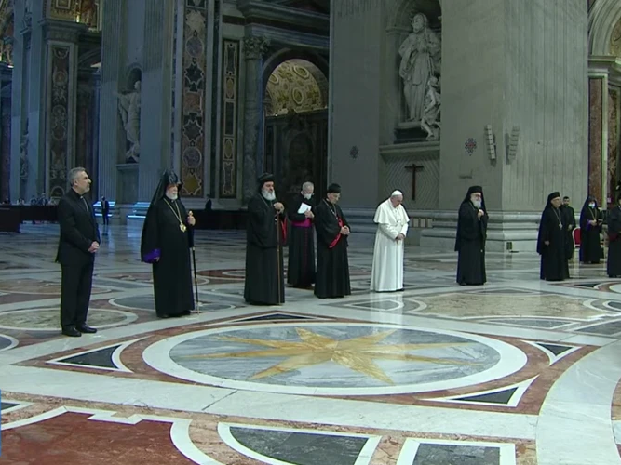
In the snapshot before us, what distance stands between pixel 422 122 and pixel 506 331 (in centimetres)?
1241

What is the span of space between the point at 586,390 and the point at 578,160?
569 inches

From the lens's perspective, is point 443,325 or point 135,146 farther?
point 135,146

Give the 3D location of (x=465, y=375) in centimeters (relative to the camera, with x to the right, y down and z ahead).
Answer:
(101, 93, 524)

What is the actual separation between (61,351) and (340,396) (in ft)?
7.87

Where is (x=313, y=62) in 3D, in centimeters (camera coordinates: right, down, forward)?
(10, -632, 3005)

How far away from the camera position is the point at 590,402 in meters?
4.58

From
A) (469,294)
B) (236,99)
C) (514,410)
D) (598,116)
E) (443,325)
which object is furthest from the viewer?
(236,99)

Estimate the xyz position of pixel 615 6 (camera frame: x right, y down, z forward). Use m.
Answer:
(7.75, -5.73, 20.40)

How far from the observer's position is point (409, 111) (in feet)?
64.4

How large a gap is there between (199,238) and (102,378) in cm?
1635

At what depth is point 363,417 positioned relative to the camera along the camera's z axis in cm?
425

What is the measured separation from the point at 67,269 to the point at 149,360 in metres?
1.54

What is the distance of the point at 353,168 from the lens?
20.4 m

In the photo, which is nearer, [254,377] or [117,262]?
[254,377]

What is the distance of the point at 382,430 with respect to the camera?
13.1 feet

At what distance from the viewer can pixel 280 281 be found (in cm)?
900

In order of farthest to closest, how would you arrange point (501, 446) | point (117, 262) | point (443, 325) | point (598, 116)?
point (598, 116)
point (117, 262)
point (443, 325)
point (501, 446)

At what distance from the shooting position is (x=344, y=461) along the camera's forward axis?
3539mm

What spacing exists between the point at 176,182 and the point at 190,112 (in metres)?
17.1

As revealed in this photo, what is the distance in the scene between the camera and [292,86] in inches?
1307

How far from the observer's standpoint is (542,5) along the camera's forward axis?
58.0 ft

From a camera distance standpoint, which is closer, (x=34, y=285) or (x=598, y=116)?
(x=34, y=285)
